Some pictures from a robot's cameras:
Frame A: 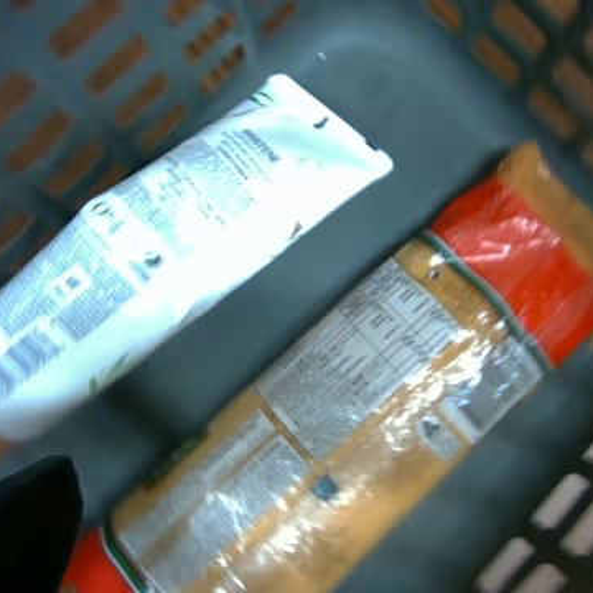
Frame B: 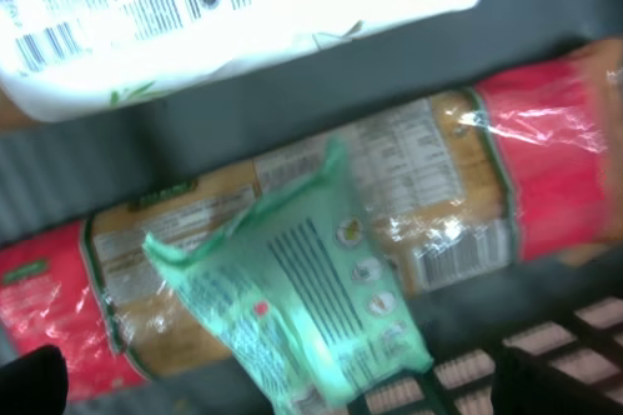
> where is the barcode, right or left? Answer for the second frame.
right
